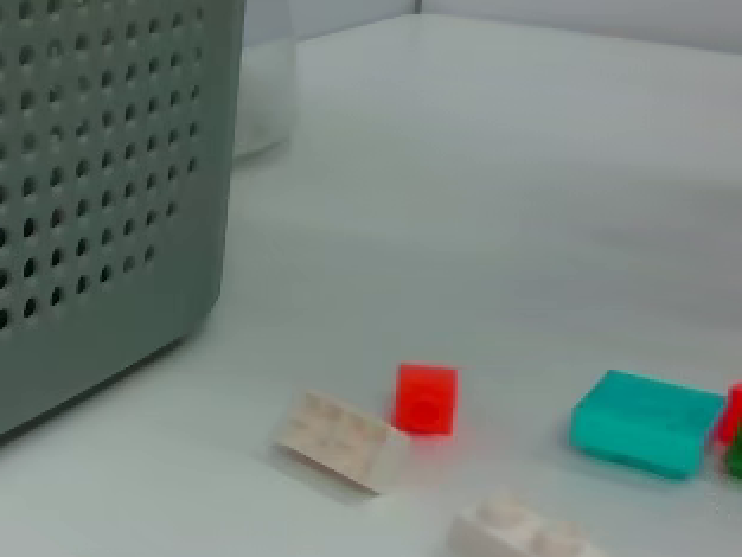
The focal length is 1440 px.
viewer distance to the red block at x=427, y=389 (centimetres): 38
